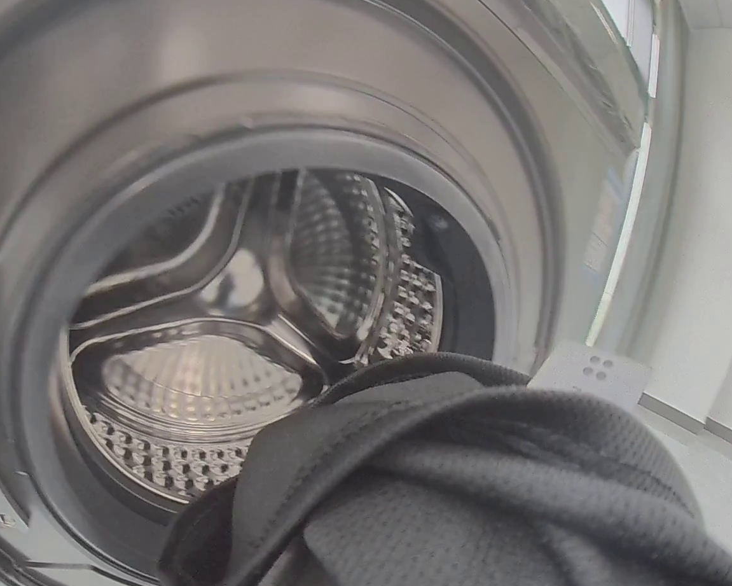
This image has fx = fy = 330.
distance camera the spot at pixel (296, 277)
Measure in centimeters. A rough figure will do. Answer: It's about 46 cm away.
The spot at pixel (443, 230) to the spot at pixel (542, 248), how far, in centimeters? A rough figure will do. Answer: About 9 cm apart.
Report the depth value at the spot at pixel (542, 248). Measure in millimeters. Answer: The depth is 236 mm.
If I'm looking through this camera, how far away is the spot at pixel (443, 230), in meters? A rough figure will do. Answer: Estimated at 0.21 m.
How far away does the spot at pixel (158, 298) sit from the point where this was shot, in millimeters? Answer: Approximately 357 mm.
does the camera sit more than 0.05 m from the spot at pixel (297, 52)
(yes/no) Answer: yes
